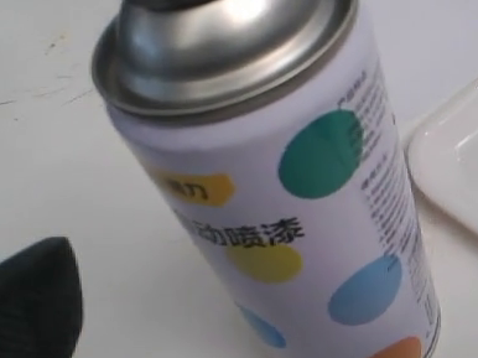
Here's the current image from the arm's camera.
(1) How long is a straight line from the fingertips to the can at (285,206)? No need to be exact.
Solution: 0.02 m
